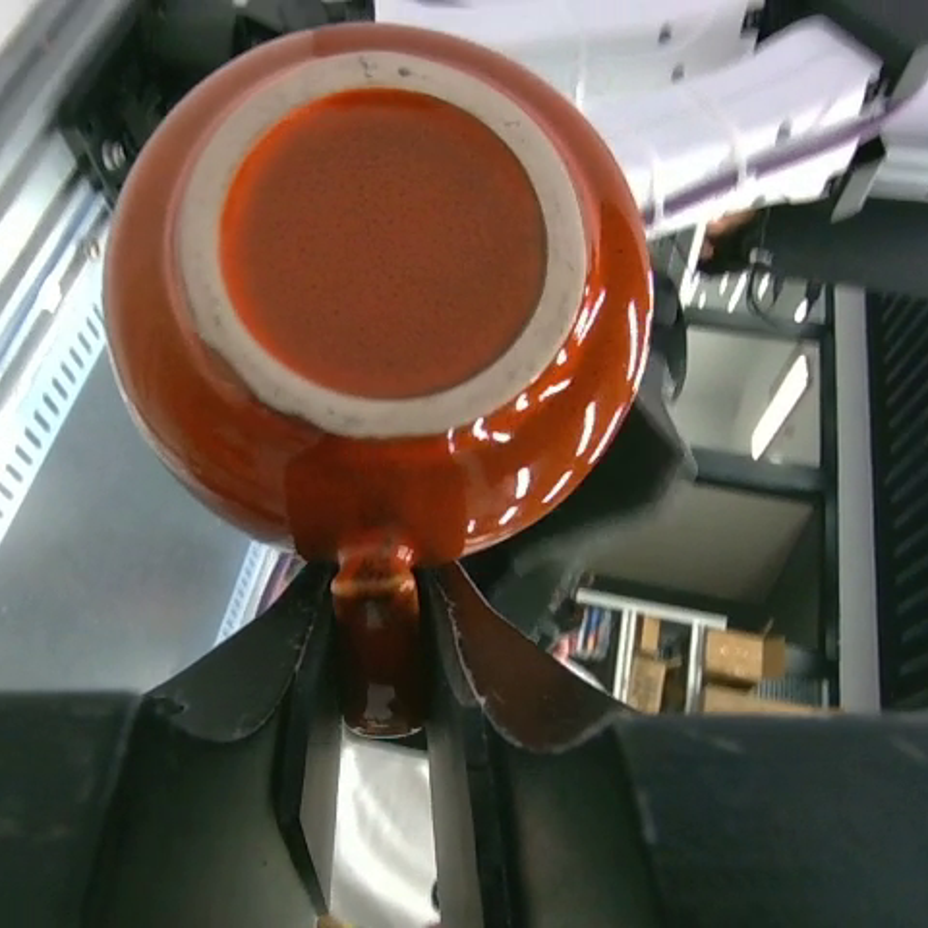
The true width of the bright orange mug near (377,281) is 79 mm.
